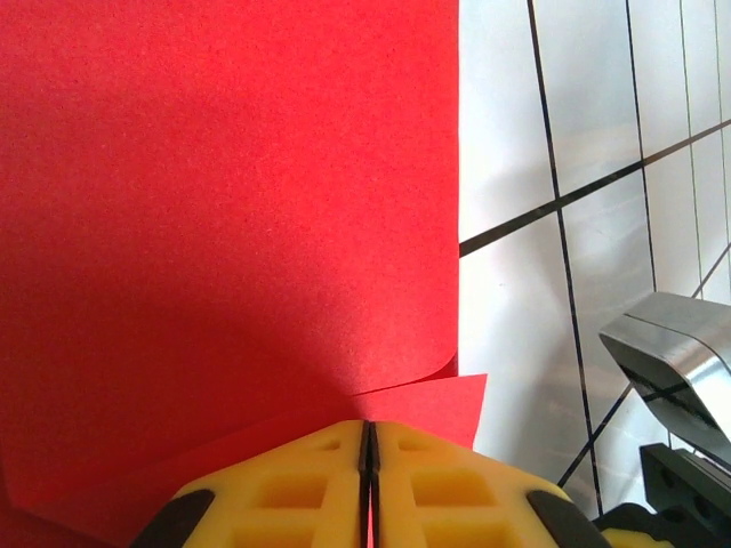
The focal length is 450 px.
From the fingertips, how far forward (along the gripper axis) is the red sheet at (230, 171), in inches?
0.4 in in the pointing direction.
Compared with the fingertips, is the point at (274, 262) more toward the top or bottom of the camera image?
The point at (274, 262) is closer to the top edge than the fingertips.
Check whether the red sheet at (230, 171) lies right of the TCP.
no
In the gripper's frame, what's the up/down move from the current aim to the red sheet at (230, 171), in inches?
Offset is 2.1 in up.
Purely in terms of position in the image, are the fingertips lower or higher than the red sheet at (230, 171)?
In the image, the fingertips appear lower than the red sheet at (230, 171).
